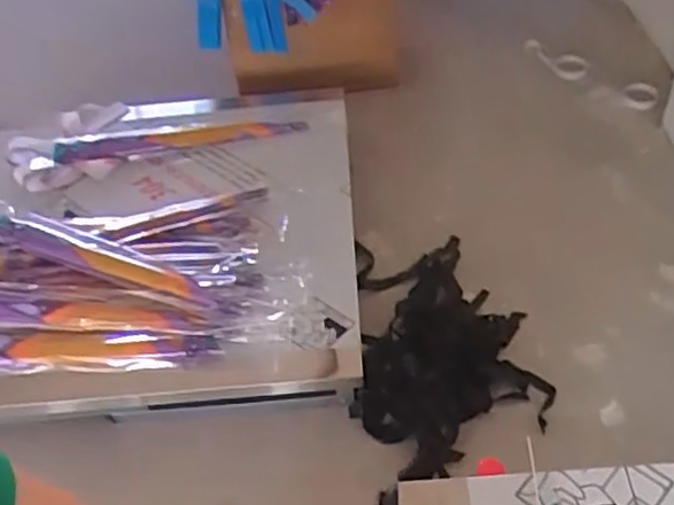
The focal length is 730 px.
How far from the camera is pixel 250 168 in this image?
4.641ft

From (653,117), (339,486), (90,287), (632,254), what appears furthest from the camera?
(653,117)

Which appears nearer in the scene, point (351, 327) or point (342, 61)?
point (351, 327)

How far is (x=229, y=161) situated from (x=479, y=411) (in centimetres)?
67.6

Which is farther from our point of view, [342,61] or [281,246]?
[342,61]

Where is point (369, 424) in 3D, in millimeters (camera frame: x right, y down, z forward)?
(51, 269, 1143)

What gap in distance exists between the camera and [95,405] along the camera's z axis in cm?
114.8

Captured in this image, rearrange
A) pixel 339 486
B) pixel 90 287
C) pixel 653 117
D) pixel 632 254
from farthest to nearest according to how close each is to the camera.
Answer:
pixel 653 117
pixel 632 254
pixel 90 287
pixel 339 486

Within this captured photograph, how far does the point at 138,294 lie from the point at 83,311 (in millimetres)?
88

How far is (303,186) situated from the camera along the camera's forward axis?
4.457ft

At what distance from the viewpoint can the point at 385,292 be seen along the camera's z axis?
51.58 inches

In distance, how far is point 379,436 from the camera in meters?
1.140

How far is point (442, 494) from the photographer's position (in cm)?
57.6

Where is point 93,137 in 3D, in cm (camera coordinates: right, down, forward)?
(-48.7, -23.1, 148.4)

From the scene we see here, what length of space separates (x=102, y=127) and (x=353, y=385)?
786mm

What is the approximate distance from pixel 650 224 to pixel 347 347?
65.1cm

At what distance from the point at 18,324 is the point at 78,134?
48.9 centimetres

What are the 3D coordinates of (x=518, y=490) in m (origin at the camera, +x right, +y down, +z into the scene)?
(0.148, 0.194, 0.589)

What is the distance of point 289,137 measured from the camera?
4.848 ft

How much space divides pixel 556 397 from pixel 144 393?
63.4 cm

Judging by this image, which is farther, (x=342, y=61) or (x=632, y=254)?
(x=342, y=61)

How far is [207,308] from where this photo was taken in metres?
1.162

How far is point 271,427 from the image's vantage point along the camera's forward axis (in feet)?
3.755
